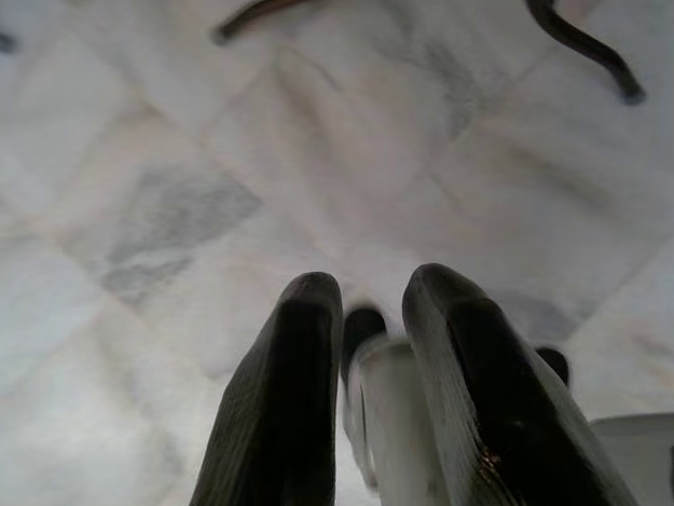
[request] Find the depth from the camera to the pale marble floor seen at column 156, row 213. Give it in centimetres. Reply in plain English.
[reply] The z-distance from the camera to the pale marble floor seen at column 156, row 213 is 66.8 centimetres.
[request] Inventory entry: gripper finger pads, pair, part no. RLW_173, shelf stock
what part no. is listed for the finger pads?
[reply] The finger pads are listed as part no. RLW_173.
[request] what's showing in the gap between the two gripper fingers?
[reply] a pale grey-white object
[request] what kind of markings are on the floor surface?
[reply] grey and tan veins and patches
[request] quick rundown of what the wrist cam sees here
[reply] The camera looks down at a pale stone floor, with two dark gripper fingers reaching up from the bottom edge. Two dark curved pieces come in from the top edge, and a pale object shows between the fingers. The image is somewhat blurry.
